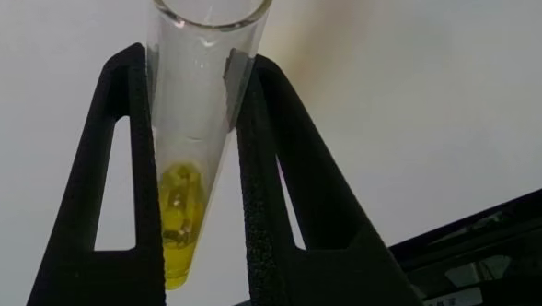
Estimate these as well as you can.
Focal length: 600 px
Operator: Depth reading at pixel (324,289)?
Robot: 82 millimetres
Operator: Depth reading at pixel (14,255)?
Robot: 358 millimetres
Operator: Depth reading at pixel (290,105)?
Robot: 113 millimetres
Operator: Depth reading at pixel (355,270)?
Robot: 85 millimetres
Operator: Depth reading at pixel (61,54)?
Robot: 247 millimetres
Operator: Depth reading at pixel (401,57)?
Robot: 244 millimetres
